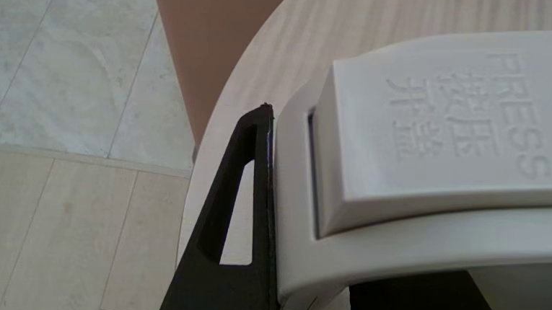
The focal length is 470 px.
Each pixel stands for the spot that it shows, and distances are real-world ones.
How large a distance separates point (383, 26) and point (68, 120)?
101.7 cm

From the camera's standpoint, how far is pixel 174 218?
103.4 centimetres

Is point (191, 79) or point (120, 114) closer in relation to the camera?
point (191, 79)

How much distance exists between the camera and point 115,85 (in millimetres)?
1187

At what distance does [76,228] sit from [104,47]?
0.501 m

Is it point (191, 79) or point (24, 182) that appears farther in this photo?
point (24, 182)

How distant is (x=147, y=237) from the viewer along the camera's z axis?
3.332 ft

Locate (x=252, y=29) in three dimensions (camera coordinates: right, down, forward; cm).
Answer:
(-3.0, -16.5, 61.4)

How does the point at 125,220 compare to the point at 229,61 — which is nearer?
the point at 229,61

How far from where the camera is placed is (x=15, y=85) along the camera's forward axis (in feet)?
3.862

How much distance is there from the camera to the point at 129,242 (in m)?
1.008

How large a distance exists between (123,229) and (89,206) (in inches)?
3.86

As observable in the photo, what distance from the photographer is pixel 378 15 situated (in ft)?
0.985

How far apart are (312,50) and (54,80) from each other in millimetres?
1085

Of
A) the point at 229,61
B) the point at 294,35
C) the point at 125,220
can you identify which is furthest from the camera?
the point at 125,220

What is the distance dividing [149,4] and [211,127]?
3.854 feet

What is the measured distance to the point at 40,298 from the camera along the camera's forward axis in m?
0.951

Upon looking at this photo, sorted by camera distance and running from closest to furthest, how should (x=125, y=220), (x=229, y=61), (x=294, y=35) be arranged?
(x=294, y=35)
(x=229, y=61)
(x=125, y=220)

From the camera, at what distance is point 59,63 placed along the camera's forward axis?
3.976 feet

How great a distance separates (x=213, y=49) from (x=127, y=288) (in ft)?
1.855

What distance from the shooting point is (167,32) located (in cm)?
64.9

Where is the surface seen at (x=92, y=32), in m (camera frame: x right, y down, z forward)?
(-0.499, -0.333, 1.263)

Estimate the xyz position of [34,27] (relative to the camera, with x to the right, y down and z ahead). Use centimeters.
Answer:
(-65.8, -35.1, 126.5)
